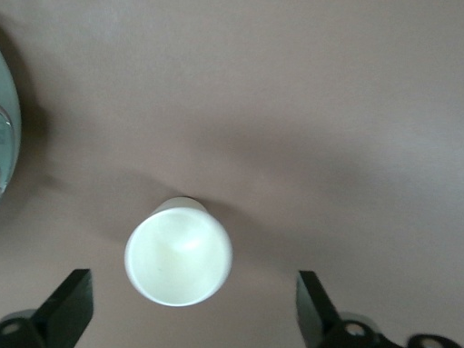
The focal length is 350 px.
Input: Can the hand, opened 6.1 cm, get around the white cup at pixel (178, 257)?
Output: no
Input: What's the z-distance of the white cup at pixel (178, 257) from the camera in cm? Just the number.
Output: 27.3
